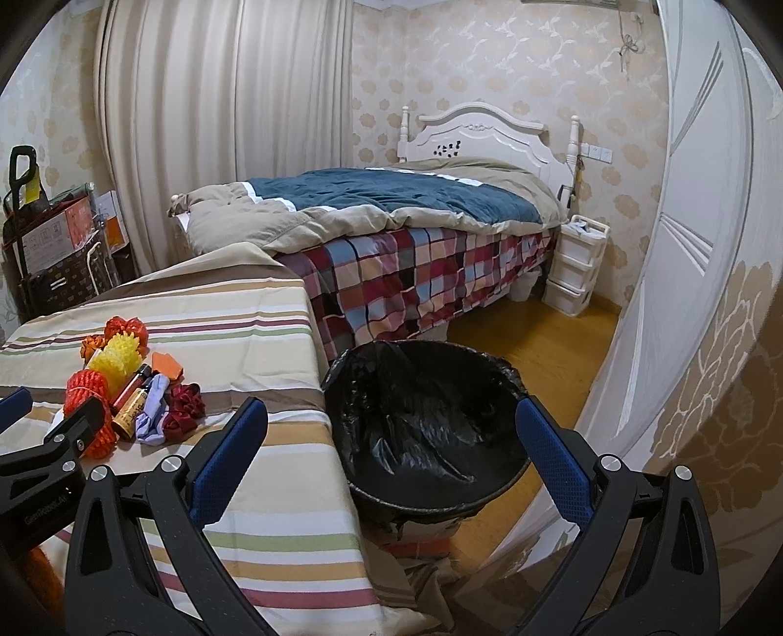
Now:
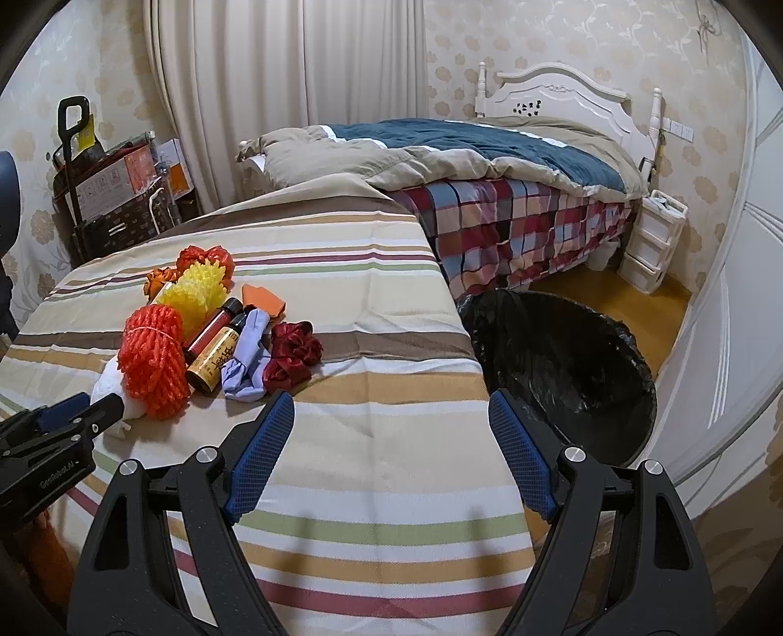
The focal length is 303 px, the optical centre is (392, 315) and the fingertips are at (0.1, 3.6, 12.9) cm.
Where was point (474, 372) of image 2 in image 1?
[317, 420]
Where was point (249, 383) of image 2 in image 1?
[155, 431]
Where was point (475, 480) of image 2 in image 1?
[308, 505]
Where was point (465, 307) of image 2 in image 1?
[341, 361]
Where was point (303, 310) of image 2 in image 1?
[197, 373]
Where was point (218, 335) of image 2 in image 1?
[134, 394]
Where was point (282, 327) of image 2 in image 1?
[177, 388]
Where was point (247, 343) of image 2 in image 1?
[152, 401]
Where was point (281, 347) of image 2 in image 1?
[175, 404]
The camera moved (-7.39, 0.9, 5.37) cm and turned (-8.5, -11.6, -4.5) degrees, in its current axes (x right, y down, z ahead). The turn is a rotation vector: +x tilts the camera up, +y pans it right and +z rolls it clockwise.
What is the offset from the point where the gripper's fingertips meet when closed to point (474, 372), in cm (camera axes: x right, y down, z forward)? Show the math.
Same point in image 1: (317, 420)
Lens distortion: too large to triangulate
Estimated depth ≈ 19.9 cm
Right of the camera ≈ 5.6 cm
Down from the camera ≈ 3.8 cm
Offset = (right, down, depth) − fingertips = (5.6, 3.8, 19.9) − (0.1, 3.6, 12.9) = (5.5, 0.2, 7.0) cm
Would the fingertips close on that exact spot? no
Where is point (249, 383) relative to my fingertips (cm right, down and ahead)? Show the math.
Same point in image 1: (155, 431)
Lens distortion: too large to triangulate
Estimated depth ≈ 18.5 cm
Right of the camera ≈ -9.6 cm
Down from the camera ≈ 4.6 cm
Offset = (right, down, depth) − fingertips = (-9.6, 4.6, 18.5) − (0.1, 3.6, 12.9) = (-9.7, 1.0, 5.6) cm
Would the fingertips close on that exact spot? no
